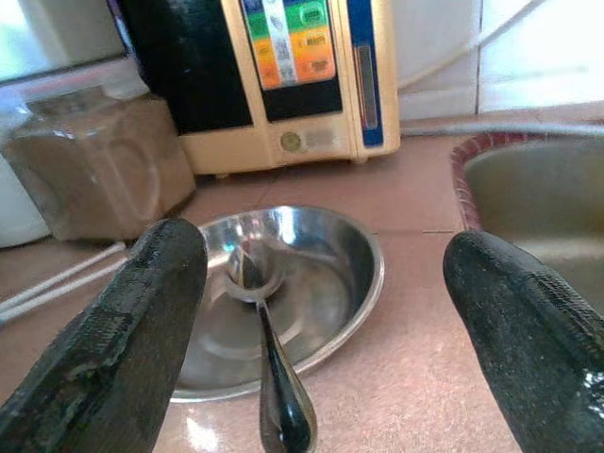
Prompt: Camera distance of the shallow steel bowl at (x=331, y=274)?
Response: about 9.7 inches

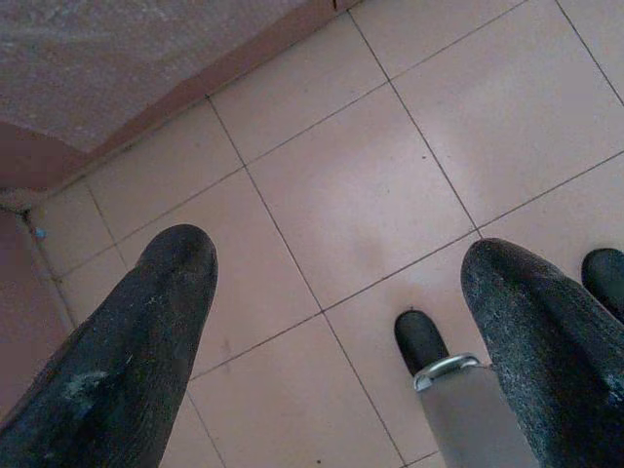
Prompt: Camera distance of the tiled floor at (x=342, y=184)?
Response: about 26.5 inches

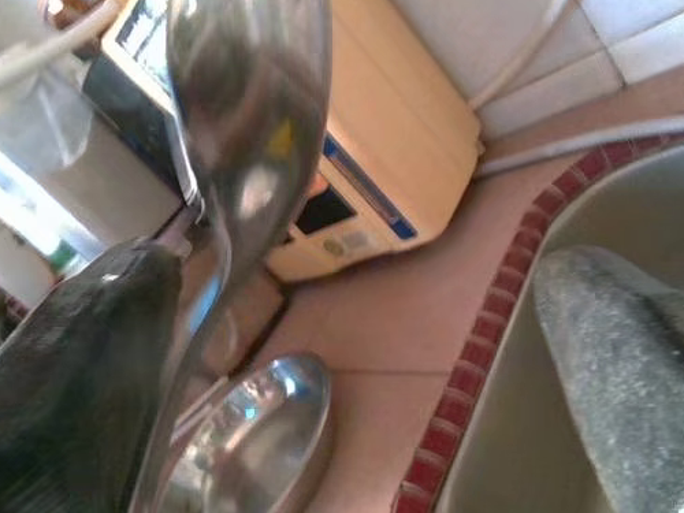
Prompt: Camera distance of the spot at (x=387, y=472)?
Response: about 12.1 inches

